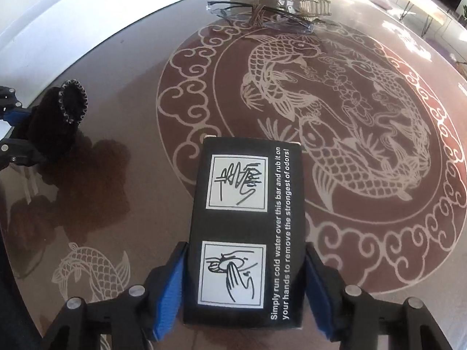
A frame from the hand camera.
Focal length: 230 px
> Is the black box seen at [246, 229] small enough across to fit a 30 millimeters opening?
no
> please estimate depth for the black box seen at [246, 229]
Approximately 4.4 inches.
